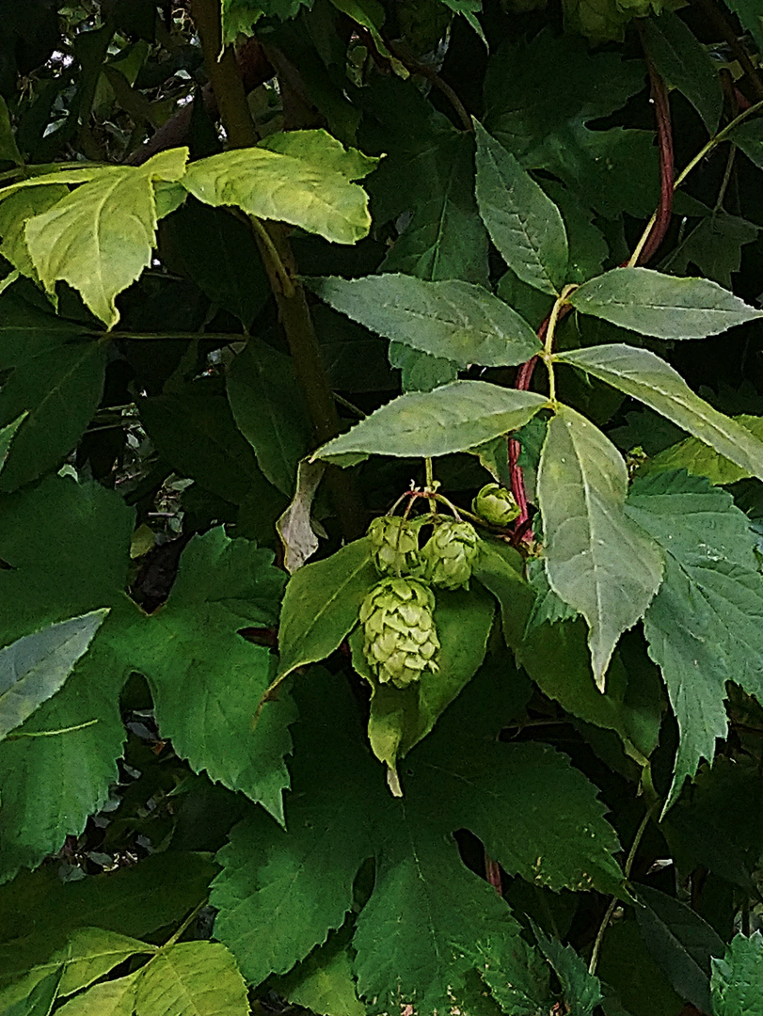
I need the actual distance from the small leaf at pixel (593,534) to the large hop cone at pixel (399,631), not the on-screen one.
approximately 8.7 cm

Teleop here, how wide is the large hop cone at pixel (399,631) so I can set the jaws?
approximately 2.5 cm

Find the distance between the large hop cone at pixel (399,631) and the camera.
approximately 53.4 cm

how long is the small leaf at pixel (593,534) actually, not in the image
approximately 8.5 cm

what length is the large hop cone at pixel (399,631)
approximately 3.7 cm

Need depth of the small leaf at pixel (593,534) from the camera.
approximately 47.7 cm

